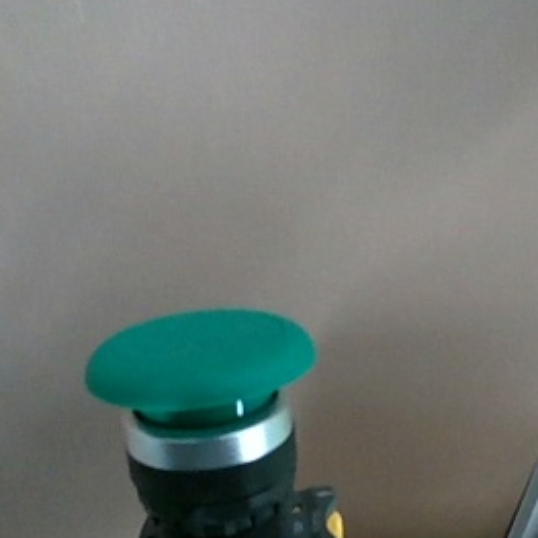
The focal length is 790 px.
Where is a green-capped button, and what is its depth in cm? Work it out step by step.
Pixel: (195, 367)
Opposite edges: (86, 368), (309, 368)
Span in pixels = 309 - 86 = 223 px
True span ≈ 3.8 cm
Distance from the camera = focal length × true span / span in pixels = 790 × 3.8 / 223 = 13.5 cm
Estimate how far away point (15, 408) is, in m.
0.318
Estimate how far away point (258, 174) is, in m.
0.294
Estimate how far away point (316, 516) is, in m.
0.149
